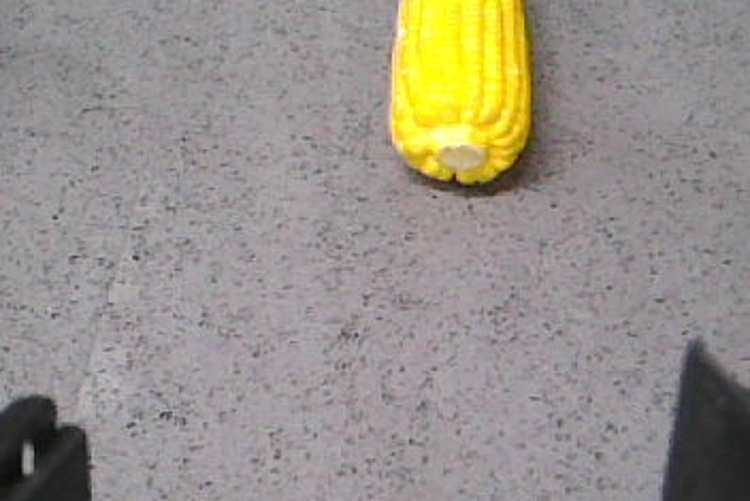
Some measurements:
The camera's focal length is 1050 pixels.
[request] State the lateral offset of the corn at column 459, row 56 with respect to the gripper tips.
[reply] 34 millimetres to the right.
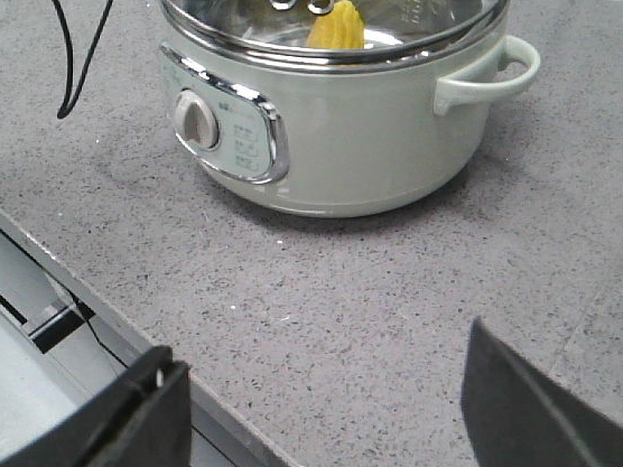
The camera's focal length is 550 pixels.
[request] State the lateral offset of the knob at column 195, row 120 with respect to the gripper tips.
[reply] 80 millimetres to the left.
